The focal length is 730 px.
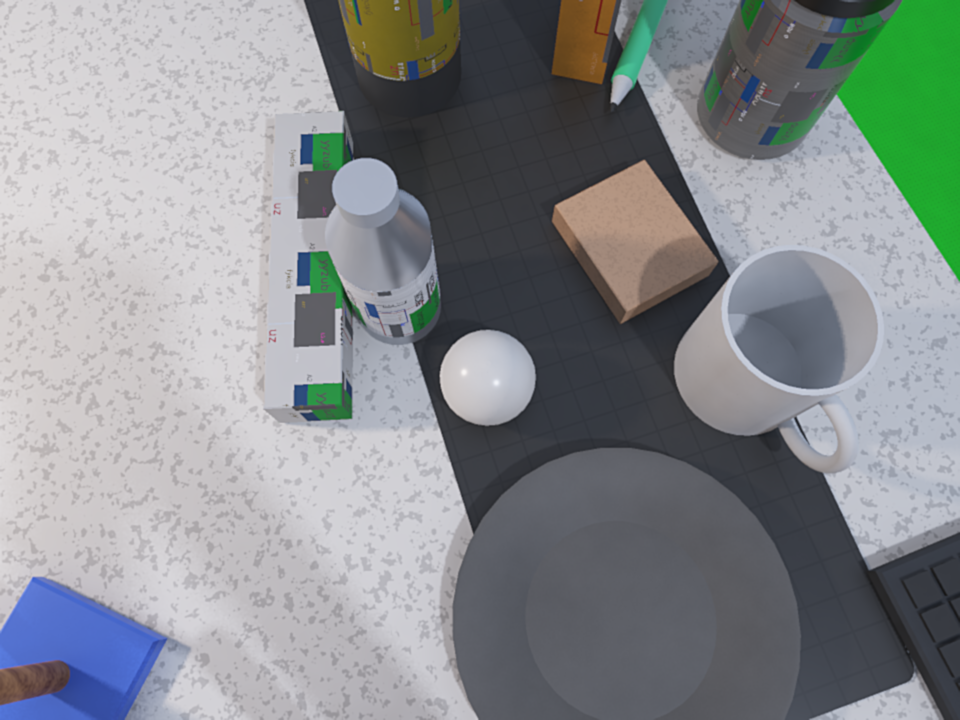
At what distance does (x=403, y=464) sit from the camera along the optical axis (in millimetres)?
450

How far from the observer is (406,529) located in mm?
438

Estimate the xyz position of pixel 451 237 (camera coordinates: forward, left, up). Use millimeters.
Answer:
(495, 19, 83)

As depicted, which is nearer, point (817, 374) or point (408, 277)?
point (408, 277)

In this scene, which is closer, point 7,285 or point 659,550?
point 659,550

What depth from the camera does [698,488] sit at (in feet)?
1.402

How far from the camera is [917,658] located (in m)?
0.407

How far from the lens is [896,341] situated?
47.3 cm

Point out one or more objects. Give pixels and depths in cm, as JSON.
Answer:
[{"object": "plate", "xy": [624, 598], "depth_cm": 42.1}, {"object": "ball", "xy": [487, 377], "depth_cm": 40.7}]

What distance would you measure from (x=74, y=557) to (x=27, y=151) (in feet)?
0.951

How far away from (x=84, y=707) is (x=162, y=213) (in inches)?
12.15

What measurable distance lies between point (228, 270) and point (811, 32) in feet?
1.246

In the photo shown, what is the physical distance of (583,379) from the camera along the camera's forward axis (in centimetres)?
46.5

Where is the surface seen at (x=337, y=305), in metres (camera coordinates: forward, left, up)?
(0.439, 0.086, 0.033)

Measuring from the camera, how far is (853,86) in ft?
4.946

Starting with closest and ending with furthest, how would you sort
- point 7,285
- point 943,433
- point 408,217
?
point 408,217 → point 943,433 → point 7,285

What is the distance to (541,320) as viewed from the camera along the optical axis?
0.477 metres

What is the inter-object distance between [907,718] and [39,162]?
2.148 ft
